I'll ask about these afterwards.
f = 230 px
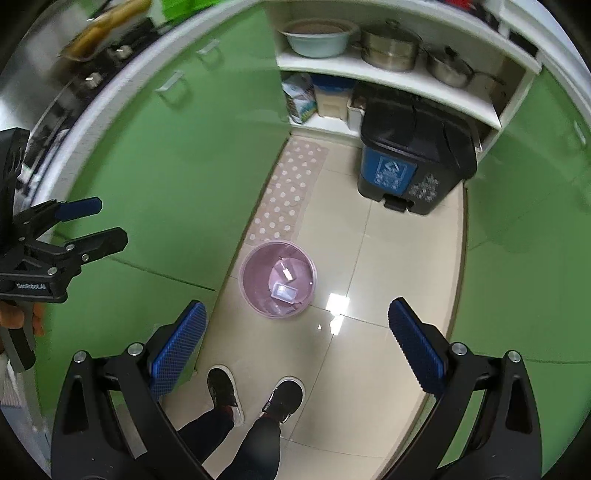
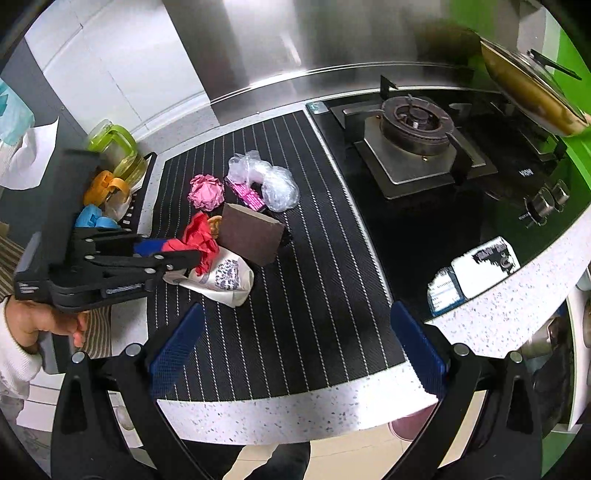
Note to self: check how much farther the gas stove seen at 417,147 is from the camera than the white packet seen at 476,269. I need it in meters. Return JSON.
{"result_m": 0.07}
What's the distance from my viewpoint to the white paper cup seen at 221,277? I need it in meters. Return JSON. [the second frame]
{"result_m": 0.24}
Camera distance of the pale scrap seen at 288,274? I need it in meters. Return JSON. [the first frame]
{"result_m": 0.77}
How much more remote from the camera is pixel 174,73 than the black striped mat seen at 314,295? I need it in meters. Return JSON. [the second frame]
{"result_m": 0.06}
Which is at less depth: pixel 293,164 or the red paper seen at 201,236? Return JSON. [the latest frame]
{"result": "red paper seen at 201,236"}
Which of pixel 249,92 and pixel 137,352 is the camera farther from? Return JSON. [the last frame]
{"result": "pixel 249,92"}
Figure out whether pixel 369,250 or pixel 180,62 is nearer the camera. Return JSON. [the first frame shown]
{"result": "pixel 180,62"}
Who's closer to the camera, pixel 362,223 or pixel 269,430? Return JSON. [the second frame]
{"result": "pixel 269,430"}
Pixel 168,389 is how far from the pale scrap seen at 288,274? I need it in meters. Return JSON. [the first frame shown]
{"result_m": 0.71}
